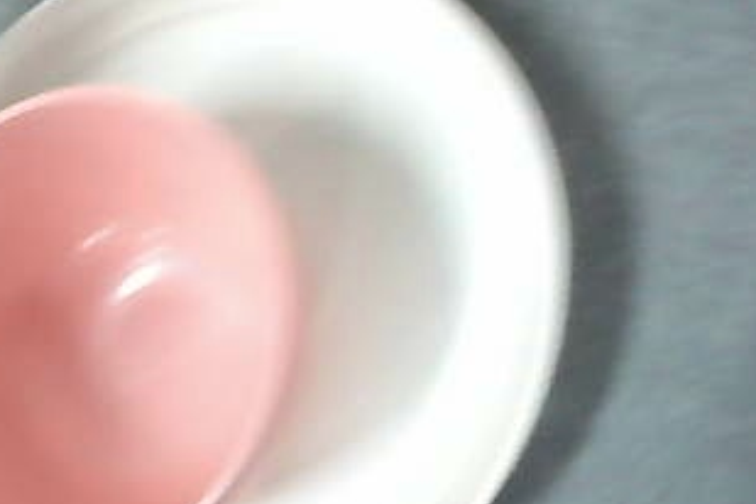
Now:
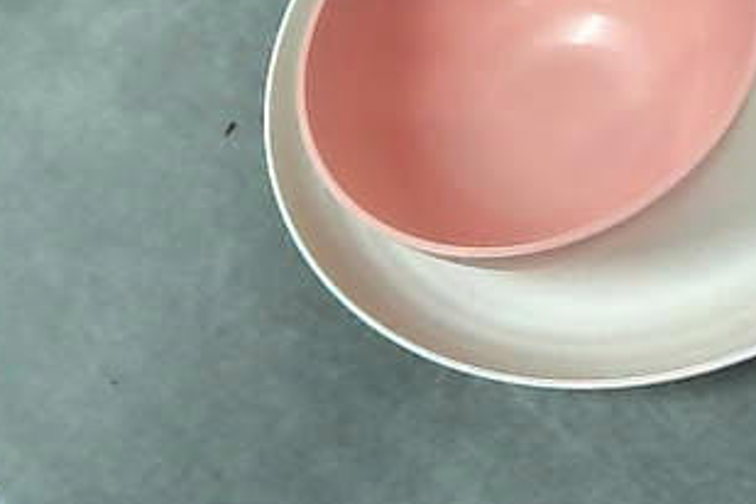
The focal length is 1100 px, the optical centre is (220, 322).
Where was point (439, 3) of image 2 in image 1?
[7, 271]
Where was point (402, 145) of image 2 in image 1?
[17, 426]
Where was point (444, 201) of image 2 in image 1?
[75, 475]
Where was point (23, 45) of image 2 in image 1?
out of view
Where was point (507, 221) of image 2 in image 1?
[143, 479]
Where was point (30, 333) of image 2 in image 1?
out of view
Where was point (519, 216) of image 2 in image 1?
[155, 469]
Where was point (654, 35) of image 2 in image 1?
[225, 248]
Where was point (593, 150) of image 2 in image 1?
[206, 378]
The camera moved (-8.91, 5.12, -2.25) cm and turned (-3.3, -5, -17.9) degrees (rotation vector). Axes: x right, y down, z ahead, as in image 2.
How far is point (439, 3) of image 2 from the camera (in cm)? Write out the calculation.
Match in image 1: (7, 271)
Lens distortion: small
Corrected for the turn = (7, 271) rotated by (3.3, 5, 17.9) degrees = (138, 161)
Disparity in x = 138 - 439 = -301 px
Pixels from centre = 138 - 220 = -82 px
Depth = (focal length · move right - pixels from centre · move ahead) / disparity = (1100 · (-8.91) - (-82) · (-2.25)) / (-301) = (-9801 - 184.5) / (-301) = -9985.5 / (-301) = 33.2 cm
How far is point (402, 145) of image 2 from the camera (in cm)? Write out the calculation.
Match in image 1: (17, 426)
Lens distortion: small
Corrected for the turn = (17, 426) rotated by (3.3, 5, 17.9) degrees = (102, 311)
Disparity in x = 102 - 402 = -300 px
Pixels from centre = 102 - 220 = -118 px
Depth = (focal length · move right - pixels from centre · move ahead) / disparity = (1100 · (-8.91) - (-118) · (-2.25)) / (-300) = (-9801 - 265.5) / (-300) = -10066.5 / (-300) = 33.6 cm
